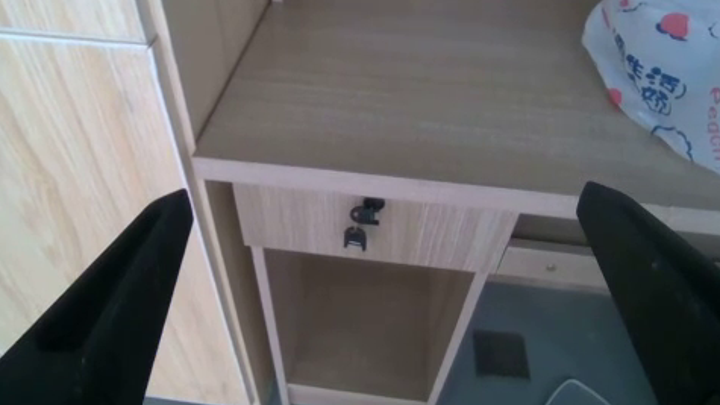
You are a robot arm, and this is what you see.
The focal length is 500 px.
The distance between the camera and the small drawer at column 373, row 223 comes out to 465 millimeters.
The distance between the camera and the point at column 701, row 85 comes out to 429 millimeters.
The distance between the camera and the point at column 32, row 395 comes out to 70 millimeters.
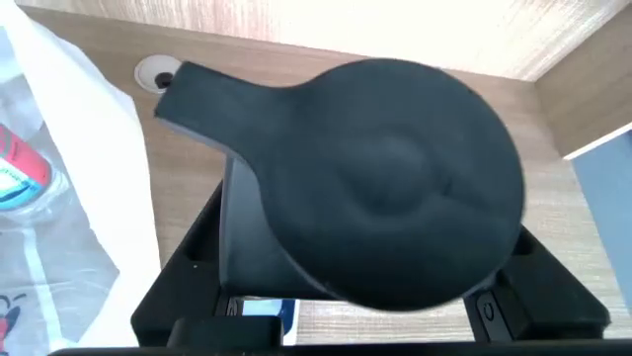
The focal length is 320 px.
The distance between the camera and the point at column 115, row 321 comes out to 278 millimeters.
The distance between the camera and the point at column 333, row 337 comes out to 317 millimeters.
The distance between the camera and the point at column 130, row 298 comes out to 282 millimeters.
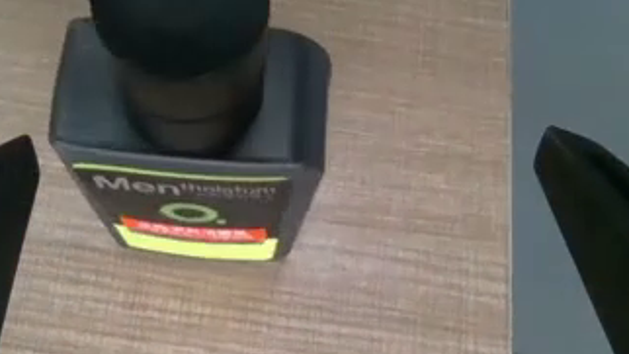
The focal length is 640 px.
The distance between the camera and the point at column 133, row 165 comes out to 147 millimeters.
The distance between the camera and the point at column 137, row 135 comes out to 141 millimeters.
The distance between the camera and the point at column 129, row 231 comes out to 199 millimeters.
